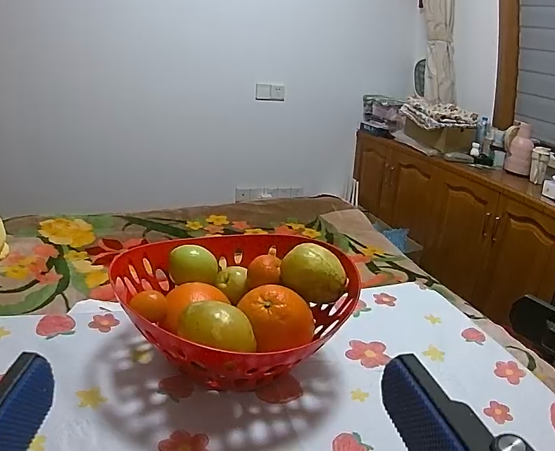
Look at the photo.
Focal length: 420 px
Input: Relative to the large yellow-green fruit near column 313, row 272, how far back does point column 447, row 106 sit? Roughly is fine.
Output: about 64 inches
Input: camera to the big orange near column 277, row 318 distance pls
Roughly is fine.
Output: about 14 inches
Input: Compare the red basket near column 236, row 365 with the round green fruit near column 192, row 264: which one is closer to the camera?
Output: the red basket
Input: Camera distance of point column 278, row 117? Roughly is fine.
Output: about 93 inches
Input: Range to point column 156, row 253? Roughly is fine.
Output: about 18 inches
